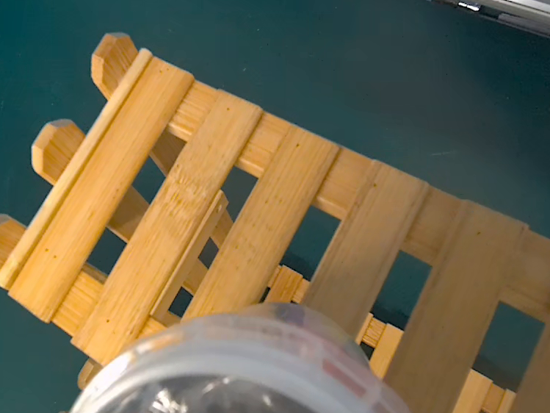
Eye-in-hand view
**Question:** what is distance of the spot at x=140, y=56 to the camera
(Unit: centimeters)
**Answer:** Depth: 18.5cm.

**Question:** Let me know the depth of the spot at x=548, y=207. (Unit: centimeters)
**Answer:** Estimated at 44.3cm.

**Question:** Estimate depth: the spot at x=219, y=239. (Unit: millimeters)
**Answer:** Looks like 183mm.

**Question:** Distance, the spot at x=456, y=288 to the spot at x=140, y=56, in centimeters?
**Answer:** Roughly 13.3cm.

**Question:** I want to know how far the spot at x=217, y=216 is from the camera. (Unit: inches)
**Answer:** 6.8in, roughly.

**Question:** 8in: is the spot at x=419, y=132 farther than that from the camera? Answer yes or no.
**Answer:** Yes.

